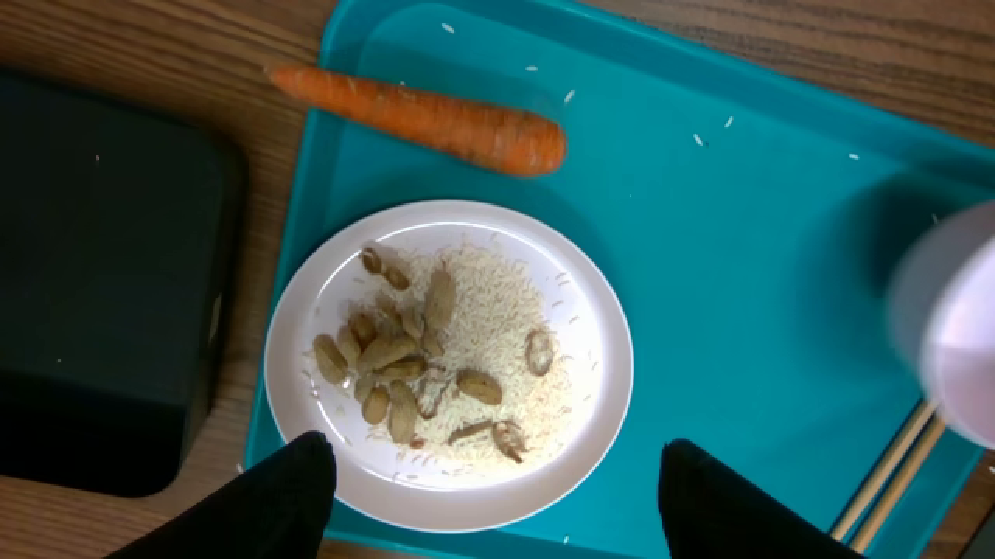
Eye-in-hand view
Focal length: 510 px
Query: Where is the white bowl at pixel x=423, y=499 relative to my fingertips, in my own frame?
A: left 0.043 meters, then up 0.167 meters, then forward 0.133 meters B: right 0.043 meters, then down 0.167 meters, then forward 0.133 meters C: right 0.043 meters, then up 0.167 meters, then forward 0.133 meters D: left 0.043 meters, then down 0.167 meters, then forward 0.133 meters
Result: D
Query: Where is the orange carrot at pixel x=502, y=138 relative to my fingertips, in my own frame?
A: right 0.002 meters, then down 0.031 meters, then forward 0.152 meters B: right 0.002 meters, then up 0.031 meters, then forward 0.152 meters
Result: B
